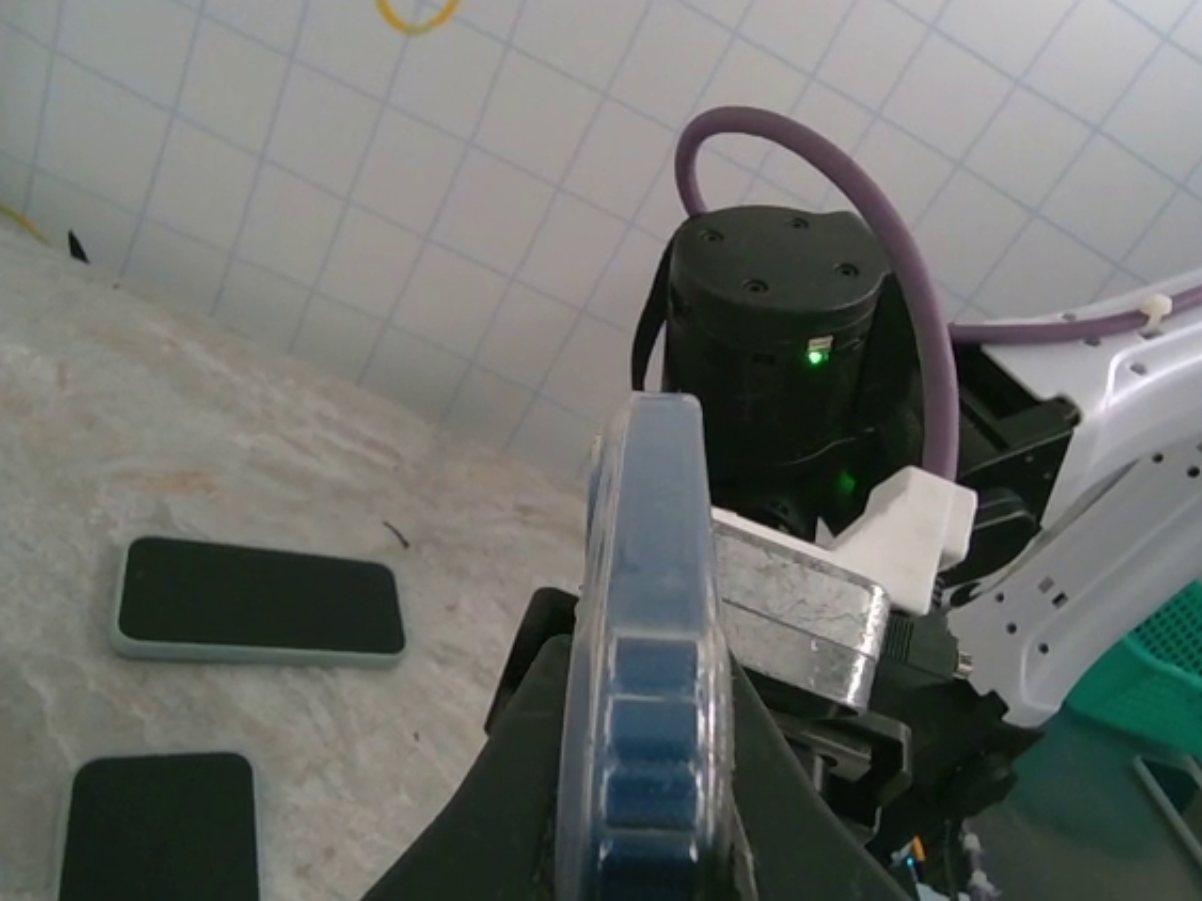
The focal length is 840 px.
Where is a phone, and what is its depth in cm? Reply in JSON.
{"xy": [193, 601], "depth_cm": 42.5}
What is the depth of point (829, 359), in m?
0.219
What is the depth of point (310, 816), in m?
0.378
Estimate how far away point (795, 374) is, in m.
0.218
